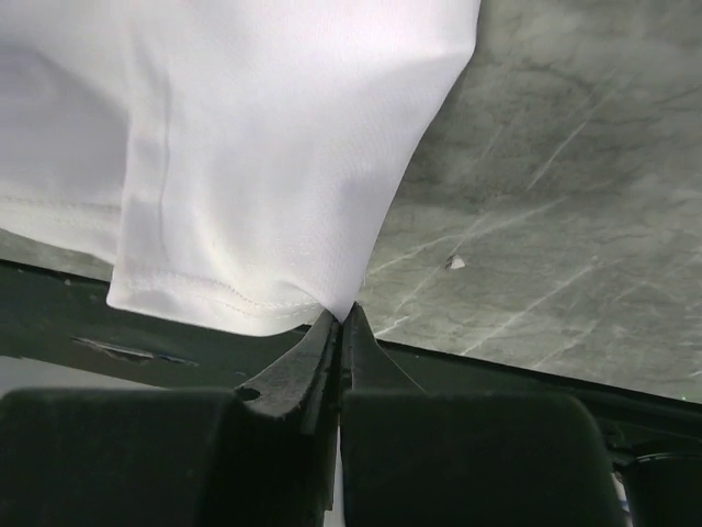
What's the distance from my viewpoint to point (x=265, y=502)? Give it in centimeters.
=> 5
What's the distance from my viewpoint to point (x=655, y=338)? Give it in centimeters.
=> 21
What's the distance from my viewpoint to point (x=581, y=177)? Give it in centimeters.
=> 16
